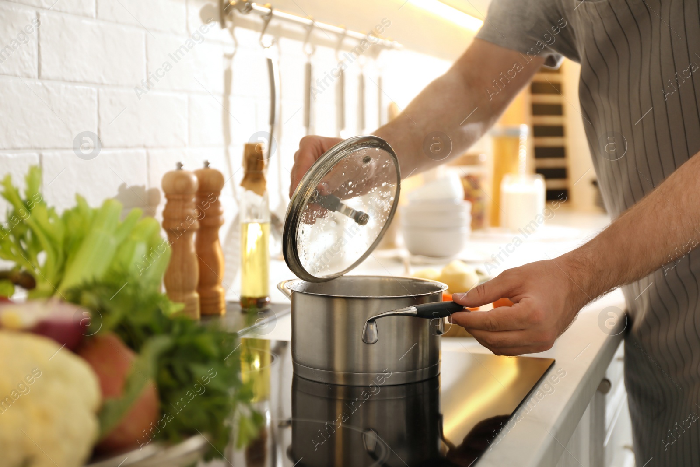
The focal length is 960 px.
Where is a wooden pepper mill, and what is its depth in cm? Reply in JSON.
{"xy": [210, 240], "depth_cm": 136.5}
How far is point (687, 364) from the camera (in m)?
1.193
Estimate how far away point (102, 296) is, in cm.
71.4
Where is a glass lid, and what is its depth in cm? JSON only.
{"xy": [341, 208], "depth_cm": 107.8}
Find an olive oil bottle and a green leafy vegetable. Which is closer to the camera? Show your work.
Olive oil bottle: pixel (255, 231), depth ≈ 139.9 cm
Green leafy vegetable: pixel (177, 364), depth ≈ 70.5 cm
Compare the depths: 70.5 < 139.9
Answer: green leafy vegetable
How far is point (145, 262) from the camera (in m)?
0.763
